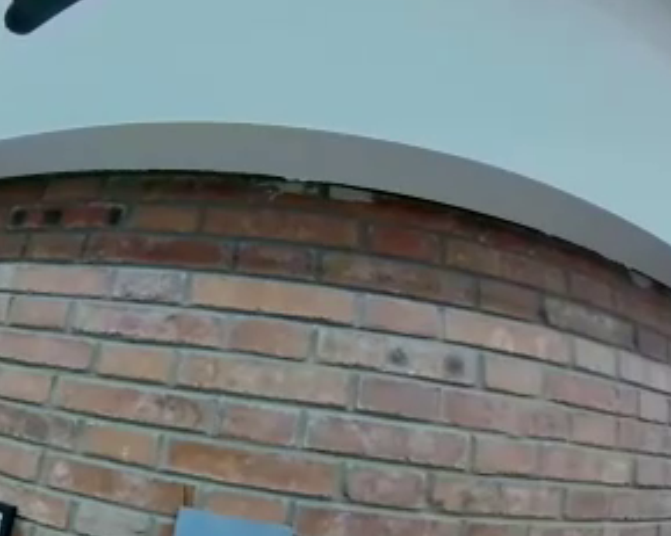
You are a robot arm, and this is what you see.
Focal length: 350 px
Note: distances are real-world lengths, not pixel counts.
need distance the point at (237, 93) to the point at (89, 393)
44.7 centimeters
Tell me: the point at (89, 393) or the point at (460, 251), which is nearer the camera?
the point at (89, 393)
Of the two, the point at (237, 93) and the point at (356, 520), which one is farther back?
the point at (237, 93)
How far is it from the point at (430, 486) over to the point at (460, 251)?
34.2 centimeters
